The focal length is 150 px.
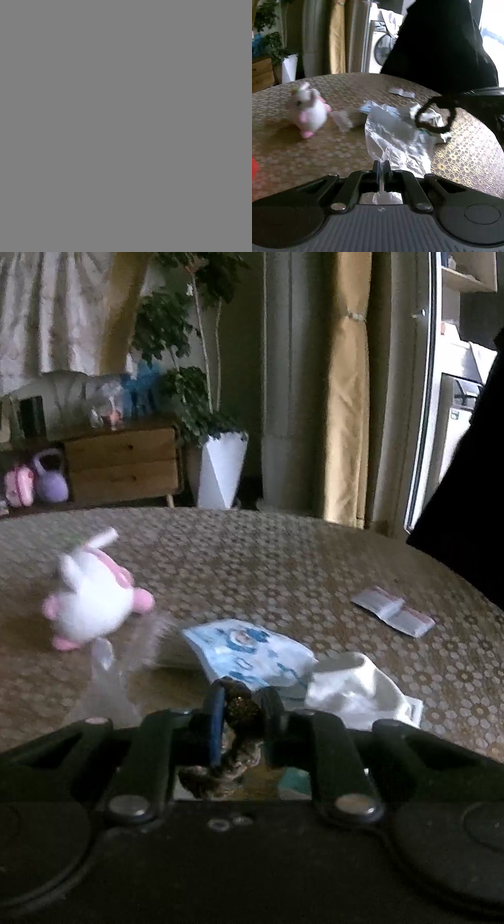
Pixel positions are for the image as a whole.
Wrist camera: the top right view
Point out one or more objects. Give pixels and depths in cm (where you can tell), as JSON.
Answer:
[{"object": "clear plastic bag", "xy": [394, 134]}, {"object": "table", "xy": [336, 153], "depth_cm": 28.0}]

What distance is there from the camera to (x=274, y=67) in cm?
119.8

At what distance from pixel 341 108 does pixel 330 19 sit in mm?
1352

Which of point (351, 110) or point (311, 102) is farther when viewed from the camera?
point (351, 110)

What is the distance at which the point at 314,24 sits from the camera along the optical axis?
117.4 centimetres

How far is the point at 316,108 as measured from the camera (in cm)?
28.0

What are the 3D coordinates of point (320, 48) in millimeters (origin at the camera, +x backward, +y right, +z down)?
(-1391, -655, -877)

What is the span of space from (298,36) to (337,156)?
1747 millimetres

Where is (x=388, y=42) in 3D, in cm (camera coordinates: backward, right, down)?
(-175.0, 14.6, -115.0)

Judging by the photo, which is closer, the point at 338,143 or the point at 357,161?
the point at 357,161

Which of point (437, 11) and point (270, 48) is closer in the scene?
point (437, 11)

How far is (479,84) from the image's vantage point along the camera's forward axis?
2.011 feet

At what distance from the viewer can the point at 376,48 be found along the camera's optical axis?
5.450 feet

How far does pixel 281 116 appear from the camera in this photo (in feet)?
1.142

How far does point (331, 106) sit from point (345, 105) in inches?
1.67

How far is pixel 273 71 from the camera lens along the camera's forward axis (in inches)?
47.87

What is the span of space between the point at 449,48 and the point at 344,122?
63.2 cm

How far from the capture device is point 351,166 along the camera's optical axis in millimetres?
262
